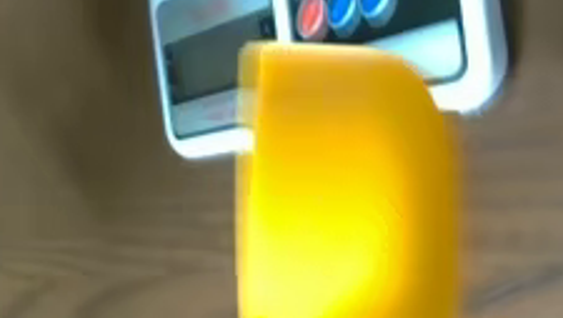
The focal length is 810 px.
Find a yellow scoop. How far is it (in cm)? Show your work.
Location: (351, 169)
Edge pixels: (238, 275), (459, 275)
Size in pixels = 459 - 238 = 221 px
Actual size ≈ 2.8 cm
Depth = focal length * actual size / size in pixels = 810 * 2.8 / 221 = 10.3 cm
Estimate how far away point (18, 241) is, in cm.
48.2
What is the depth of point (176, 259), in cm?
35.9
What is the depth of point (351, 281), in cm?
9.9
